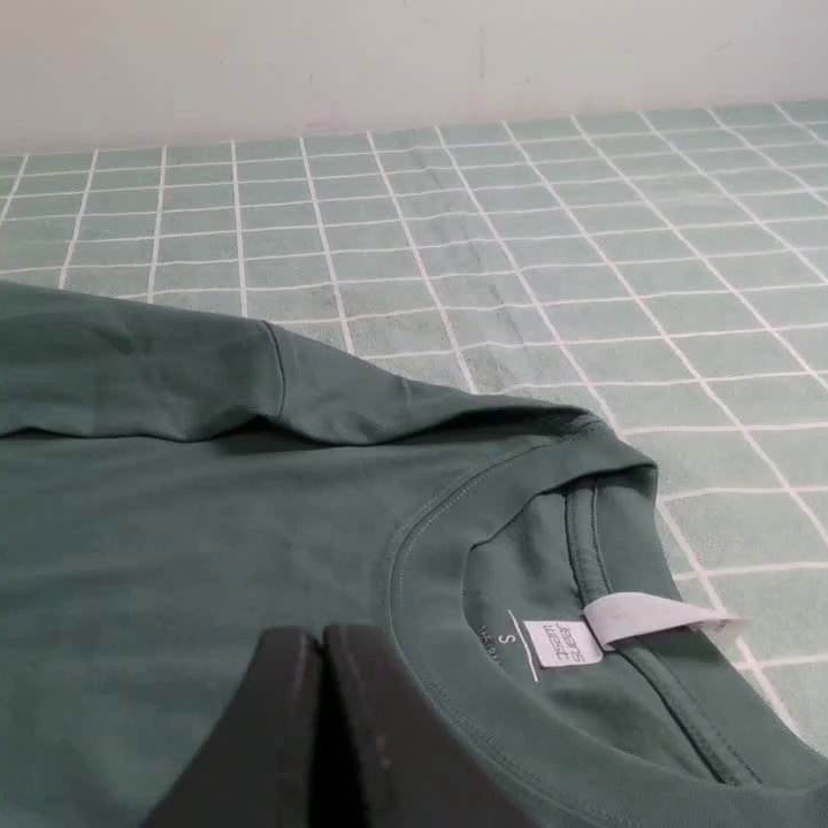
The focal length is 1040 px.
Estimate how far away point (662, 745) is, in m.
0.288
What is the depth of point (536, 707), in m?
0.299
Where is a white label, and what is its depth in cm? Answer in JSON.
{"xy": [565, 641], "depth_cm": 32.4}
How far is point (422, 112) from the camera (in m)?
0.750
